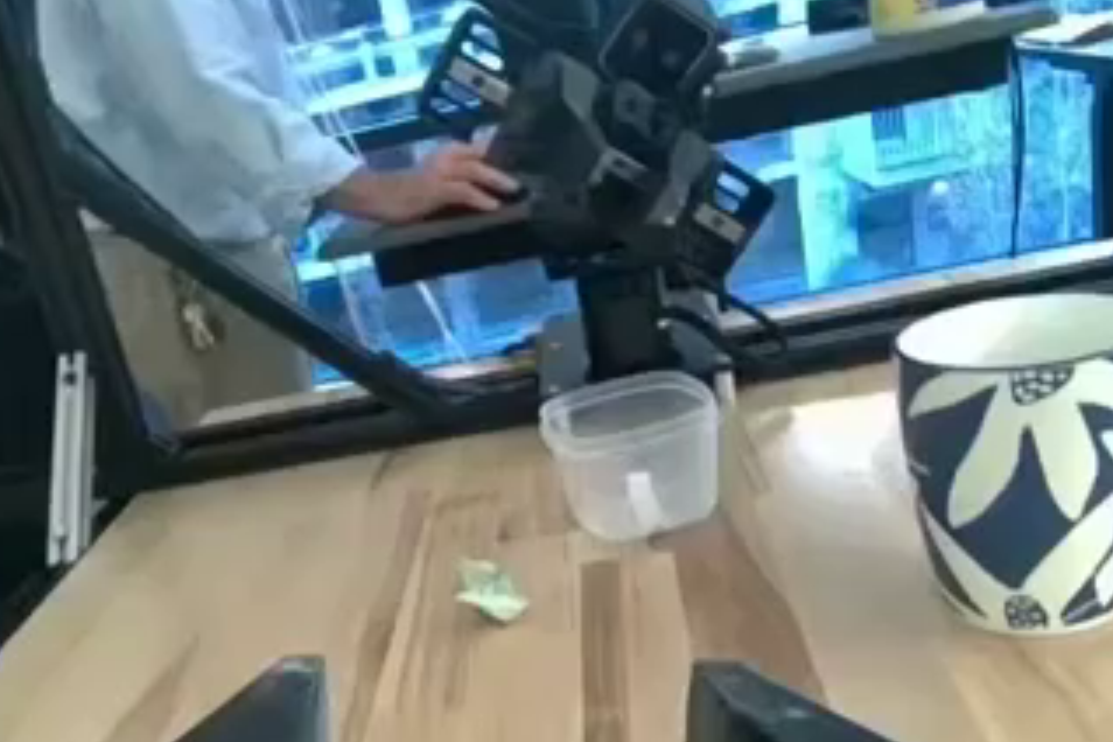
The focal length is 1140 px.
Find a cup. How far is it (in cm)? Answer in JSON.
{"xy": [1030, 393], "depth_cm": 37.0}
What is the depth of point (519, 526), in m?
0.593
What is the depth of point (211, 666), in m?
0.528
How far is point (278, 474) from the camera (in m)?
0.758
